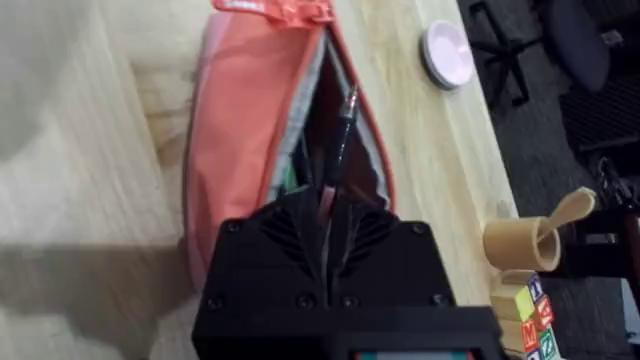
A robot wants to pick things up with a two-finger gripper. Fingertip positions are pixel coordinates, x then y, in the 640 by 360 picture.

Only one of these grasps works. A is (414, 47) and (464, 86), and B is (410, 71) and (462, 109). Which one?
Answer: A

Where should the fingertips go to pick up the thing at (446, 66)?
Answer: [[426, 22], [456, 92]]

